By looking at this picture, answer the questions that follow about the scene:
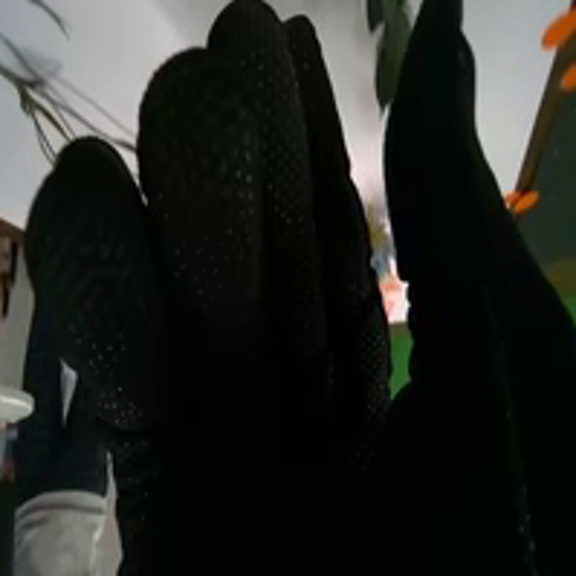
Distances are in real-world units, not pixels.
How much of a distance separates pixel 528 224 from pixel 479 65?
158 millimetres

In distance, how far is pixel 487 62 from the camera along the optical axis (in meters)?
0.147

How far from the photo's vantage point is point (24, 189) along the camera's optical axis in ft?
0.609

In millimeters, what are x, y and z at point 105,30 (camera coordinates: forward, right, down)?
(125, -71, -57)

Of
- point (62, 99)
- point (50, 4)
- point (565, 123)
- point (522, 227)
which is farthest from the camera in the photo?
point (522, 227)

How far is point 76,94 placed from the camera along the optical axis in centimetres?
14.4

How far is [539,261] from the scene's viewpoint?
1.053ft

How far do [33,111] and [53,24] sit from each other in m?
0.035

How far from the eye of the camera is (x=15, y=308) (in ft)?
5.854

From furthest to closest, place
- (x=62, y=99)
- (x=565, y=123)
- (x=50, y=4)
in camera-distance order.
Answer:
(x=565, y=123), (x=62, y=99), (x=50, y=4)

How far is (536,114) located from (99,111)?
22.2 cm

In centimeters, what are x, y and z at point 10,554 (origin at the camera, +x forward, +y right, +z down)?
(75.0, -64.5, 34.8)

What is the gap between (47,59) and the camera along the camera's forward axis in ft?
0.427

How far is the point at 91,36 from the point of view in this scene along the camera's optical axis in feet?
0.414

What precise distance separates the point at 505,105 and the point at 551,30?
0.098 feet

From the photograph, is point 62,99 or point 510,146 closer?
point 62,99

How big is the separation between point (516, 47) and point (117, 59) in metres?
0.172

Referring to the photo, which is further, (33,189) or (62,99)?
(33,189)

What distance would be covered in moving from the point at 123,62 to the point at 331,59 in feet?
0.291

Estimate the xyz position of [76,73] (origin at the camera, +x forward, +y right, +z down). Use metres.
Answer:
(0.137, -0.090, -0.052)

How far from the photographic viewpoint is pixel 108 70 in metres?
0.138

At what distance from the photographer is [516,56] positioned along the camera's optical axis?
0.146m
